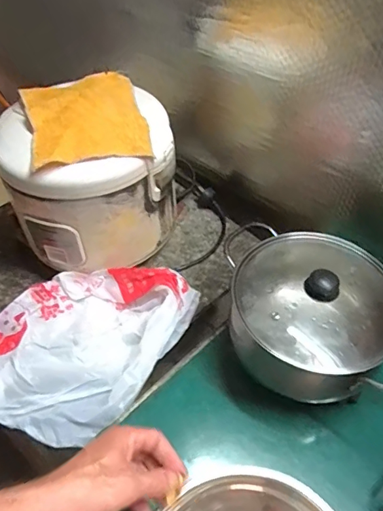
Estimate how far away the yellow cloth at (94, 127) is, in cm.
65.9
